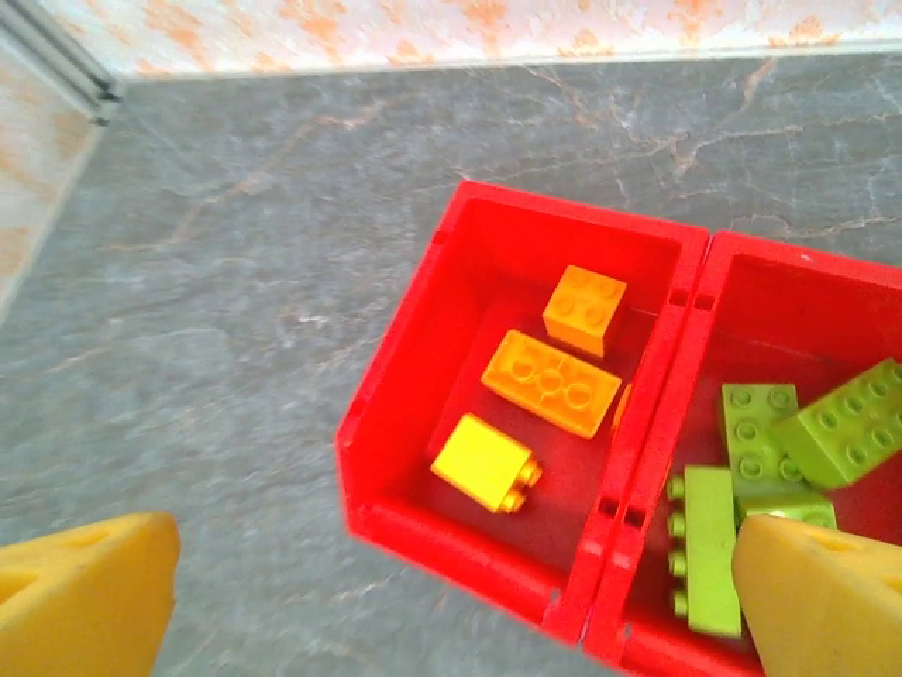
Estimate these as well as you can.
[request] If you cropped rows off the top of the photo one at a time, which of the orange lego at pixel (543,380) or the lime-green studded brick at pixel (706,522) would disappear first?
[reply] the orange lego
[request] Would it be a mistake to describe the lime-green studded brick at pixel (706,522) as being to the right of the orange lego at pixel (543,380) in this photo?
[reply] no
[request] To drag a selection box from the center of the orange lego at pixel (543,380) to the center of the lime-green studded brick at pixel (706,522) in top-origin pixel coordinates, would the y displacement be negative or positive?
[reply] positive
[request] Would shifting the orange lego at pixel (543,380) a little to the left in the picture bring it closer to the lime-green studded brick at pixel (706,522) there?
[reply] no
